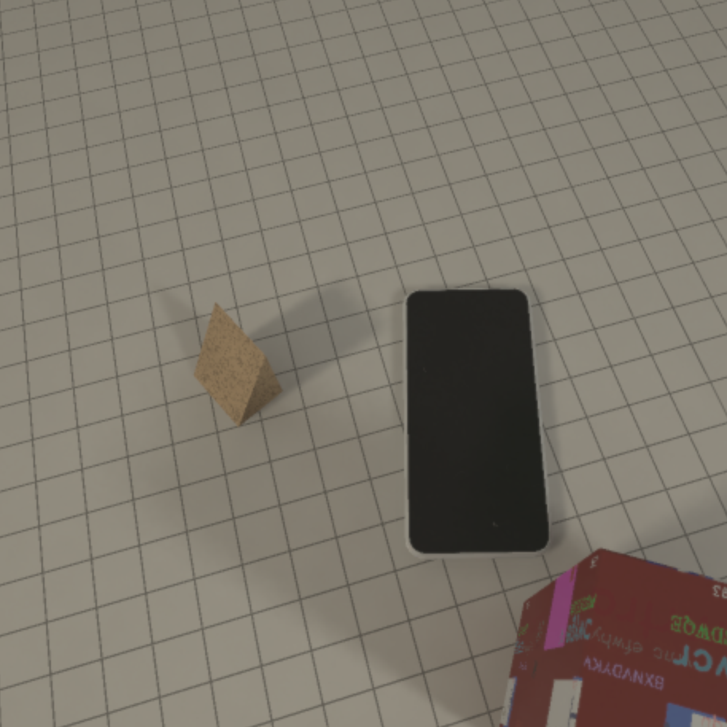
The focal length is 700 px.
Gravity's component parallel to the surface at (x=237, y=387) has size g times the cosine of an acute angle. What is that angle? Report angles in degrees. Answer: 33°
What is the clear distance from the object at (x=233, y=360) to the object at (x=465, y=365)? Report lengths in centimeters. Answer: 6.9 centimeters
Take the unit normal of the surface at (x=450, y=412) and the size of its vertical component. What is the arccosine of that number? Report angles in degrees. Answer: 0°
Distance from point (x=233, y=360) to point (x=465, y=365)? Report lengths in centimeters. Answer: 12.8 centimeters
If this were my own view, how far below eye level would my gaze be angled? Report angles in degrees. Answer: 66°
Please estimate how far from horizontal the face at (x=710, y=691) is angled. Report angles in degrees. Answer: 0°
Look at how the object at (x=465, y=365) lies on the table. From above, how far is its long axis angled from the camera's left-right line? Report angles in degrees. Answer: 89°
